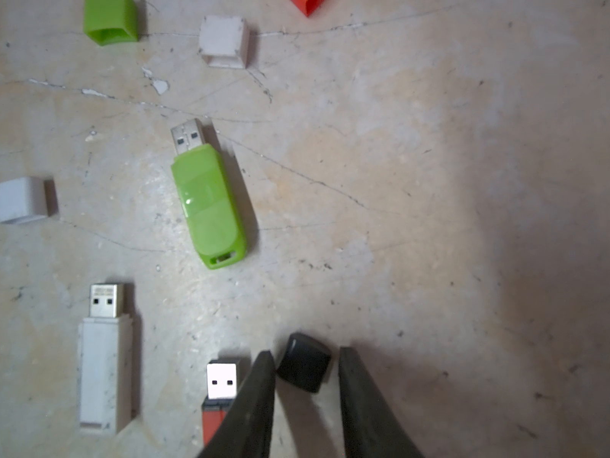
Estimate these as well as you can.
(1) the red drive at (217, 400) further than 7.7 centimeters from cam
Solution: yes
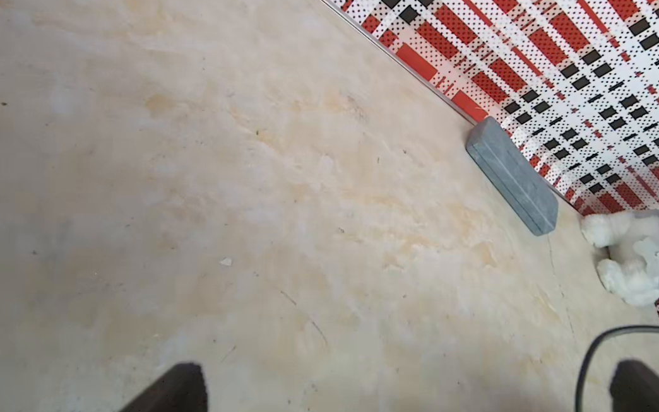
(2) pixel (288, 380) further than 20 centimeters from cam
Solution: yes
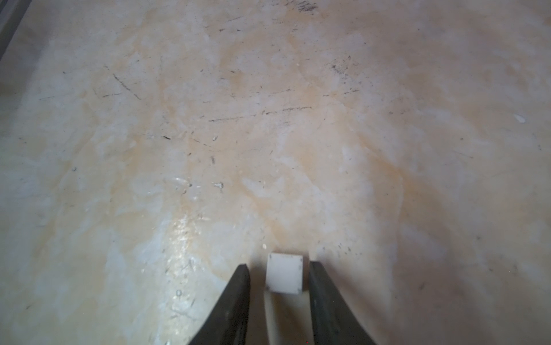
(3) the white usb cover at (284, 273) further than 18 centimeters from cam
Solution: no
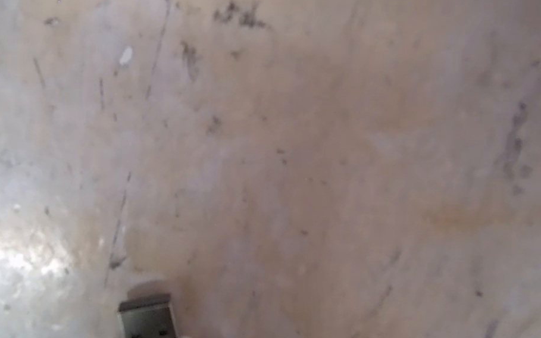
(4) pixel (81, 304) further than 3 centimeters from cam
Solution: yes
